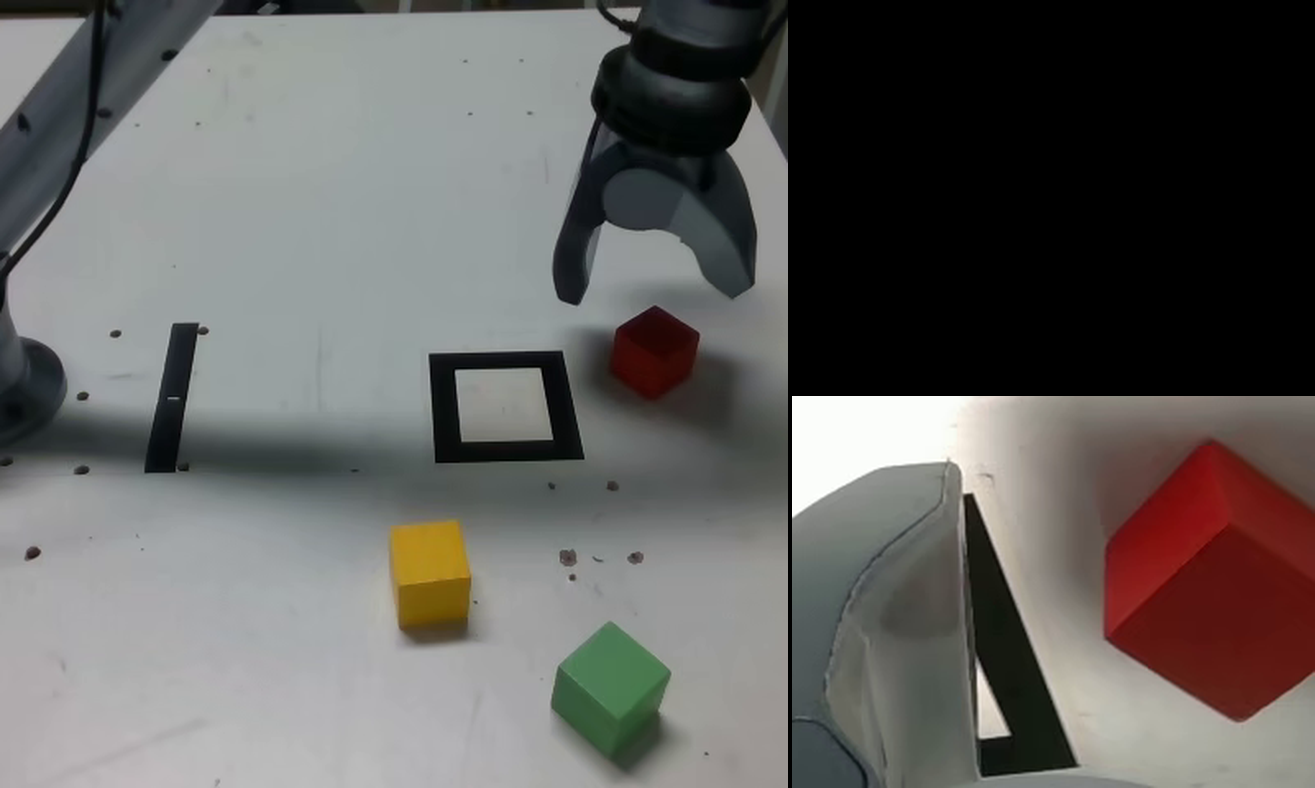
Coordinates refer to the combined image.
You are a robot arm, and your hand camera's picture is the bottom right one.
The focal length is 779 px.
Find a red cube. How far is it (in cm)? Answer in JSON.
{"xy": [1236, 578], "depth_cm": 15.8}
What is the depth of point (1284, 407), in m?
0.177
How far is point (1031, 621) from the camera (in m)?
0.225
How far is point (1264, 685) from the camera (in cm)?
17.1
